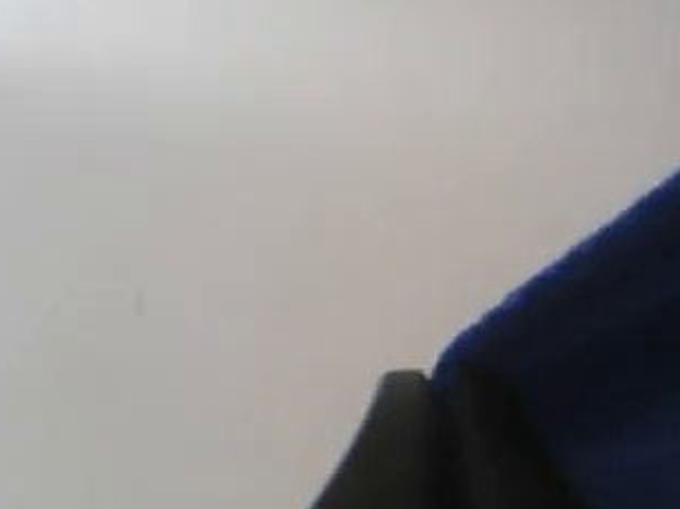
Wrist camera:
Seen from the camera, of the spot at pixel (21, 105) and the spot at pixel (142, 248) the further one is the spot at pixel (21, 105).
Seen from the camera, of the spot at pixel (240, 129) and the spot at pixel (501, 410) the further one is the spot at pixel (240, 129).
Seen from the camera, of the spot at pixel (129, 29) and the spot at pixel (286, 78) the further one is the spot at pixel (129, 29).
The spot at pixel (344, 337) sits 14.0 inches from the camera.
A string stretched from the spot at pixel (344, 337) to the spot at pixel (286, 78) would measure 3.7 inches.
